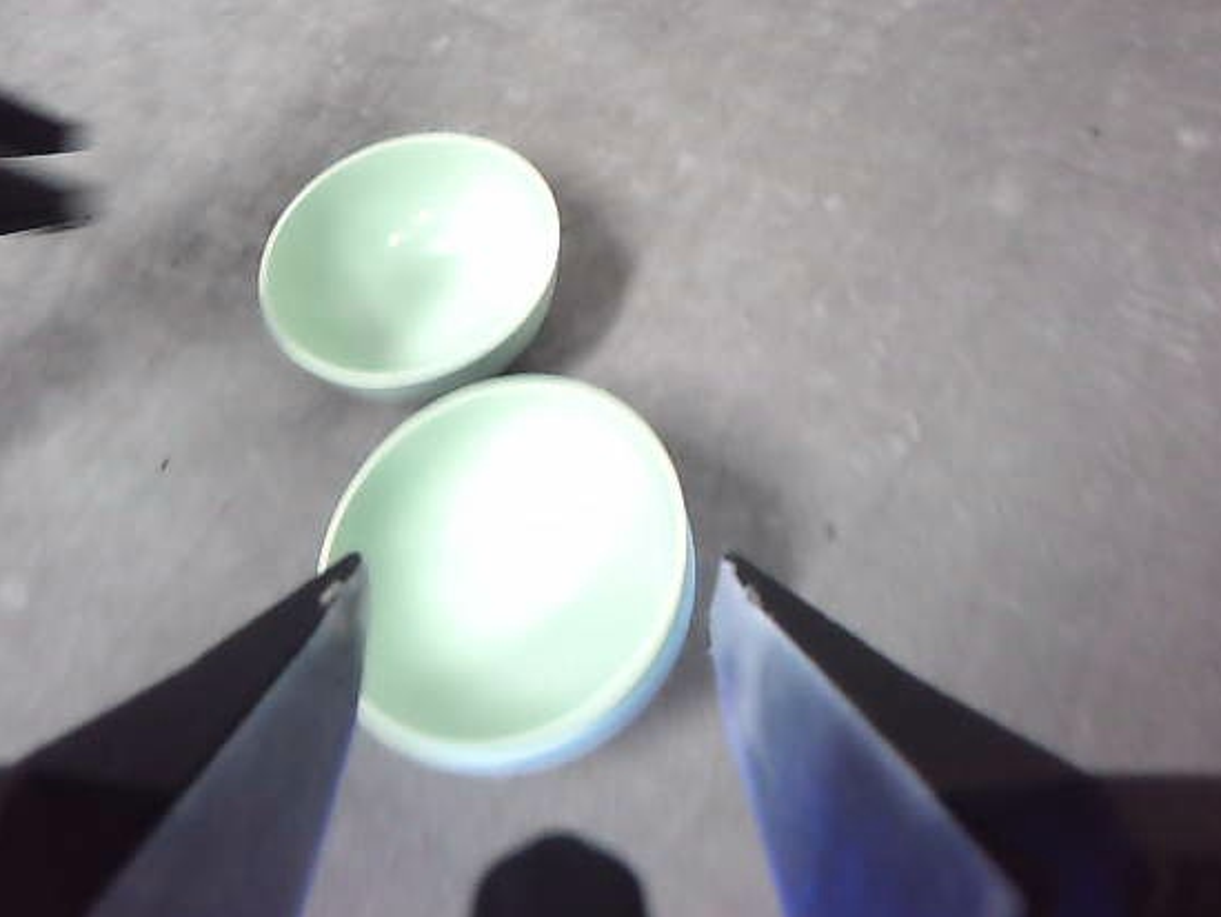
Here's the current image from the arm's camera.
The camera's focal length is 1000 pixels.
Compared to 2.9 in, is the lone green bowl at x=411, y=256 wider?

Yes.

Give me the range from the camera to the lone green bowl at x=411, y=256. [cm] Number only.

49.7

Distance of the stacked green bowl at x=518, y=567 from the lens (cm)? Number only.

39.1

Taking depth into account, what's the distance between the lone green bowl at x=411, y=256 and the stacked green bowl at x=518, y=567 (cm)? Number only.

18.1

